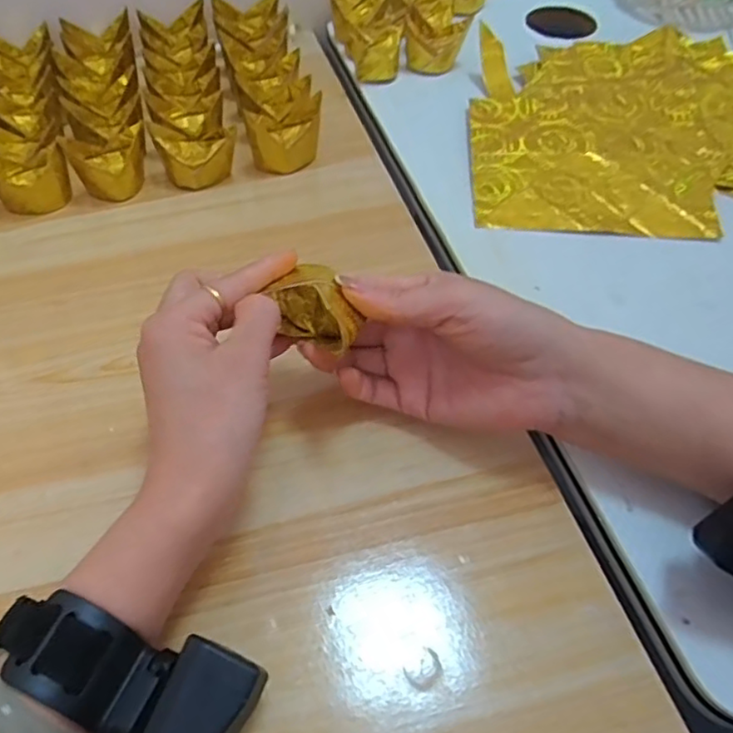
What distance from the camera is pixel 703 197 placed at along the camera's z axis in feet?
1.476

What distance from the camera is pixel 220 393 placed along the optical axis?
24.9 centimetres

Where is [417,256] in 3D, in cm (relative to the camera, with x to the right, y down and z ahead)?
(3.0, -7.0, 42.5)

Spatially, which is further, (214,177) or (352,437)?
(214,177)

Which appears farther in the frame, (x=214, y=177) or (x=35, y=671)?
(x=214, y=177)

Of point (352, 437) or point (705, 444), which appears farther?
point (352, 437)

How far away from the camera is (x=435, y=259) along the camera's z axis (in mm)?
422

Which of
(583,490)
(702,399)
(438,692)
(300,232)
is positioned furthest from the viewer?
(300,232)

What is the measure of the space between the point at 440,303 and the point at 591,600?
14.9 cm

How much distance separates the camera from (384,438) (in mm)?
332

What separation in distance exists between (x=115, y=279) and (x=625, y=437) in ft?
0.998

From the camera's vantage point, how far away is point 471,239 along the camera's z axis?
417 millimetres

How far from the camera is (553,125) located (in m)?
0.483

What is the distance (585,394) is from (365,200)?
238 mm

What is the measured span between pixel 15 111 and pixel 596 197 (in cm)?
42.6

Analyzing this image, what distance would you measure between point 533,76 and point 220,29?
25.1 centimetres

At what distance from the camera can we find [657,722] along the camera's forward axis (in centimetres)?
26.0

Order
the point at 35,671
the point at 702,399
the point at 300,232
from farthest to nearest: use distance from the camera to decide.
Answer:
the point at 300,232 → the point at 702,399 → the point at 35,671

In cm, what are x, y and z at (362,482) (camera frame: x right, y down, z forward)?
(-0.4, 5.9, 31.8)

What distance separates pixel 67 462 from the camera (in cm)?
30.9

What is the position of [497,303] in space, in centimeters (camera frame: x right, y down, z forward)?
(5.4, -2.7, 28.8)

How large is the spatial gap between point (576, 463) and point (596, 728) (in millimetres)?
119

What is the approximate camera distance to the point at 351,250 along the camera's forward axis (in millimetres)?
434
